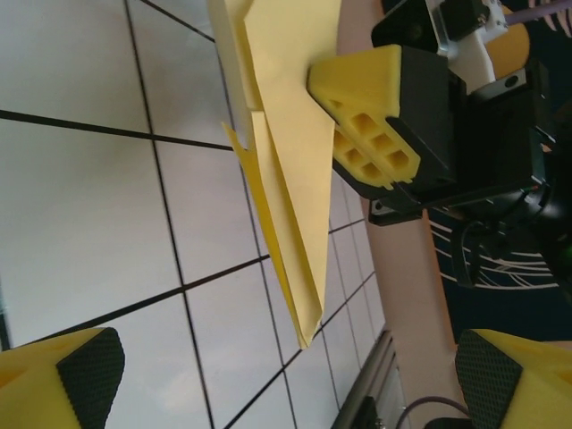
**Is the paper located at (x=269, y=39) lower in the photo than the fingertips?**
No

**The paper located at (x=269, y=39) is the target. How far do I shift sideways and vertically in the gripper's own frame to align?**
0.8 centimetres left, 7.3 centimetres up

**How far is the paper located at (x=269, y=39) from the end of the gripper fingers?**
About 11.2 centimetres

